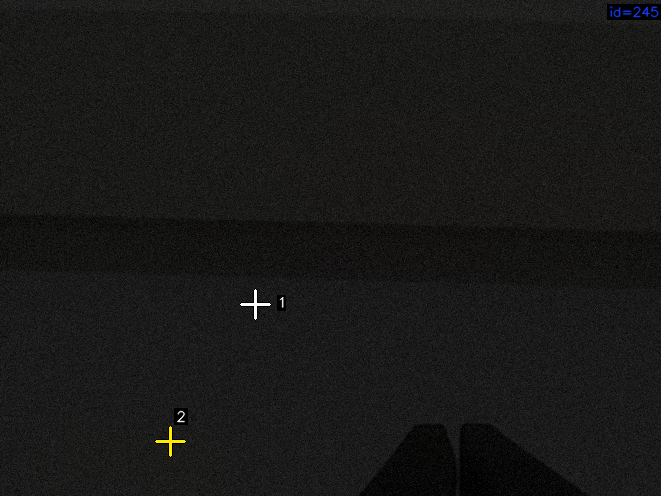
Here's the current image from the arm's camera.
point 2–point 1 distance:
120mm.
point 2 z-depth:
568mm.
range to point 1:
540mm.
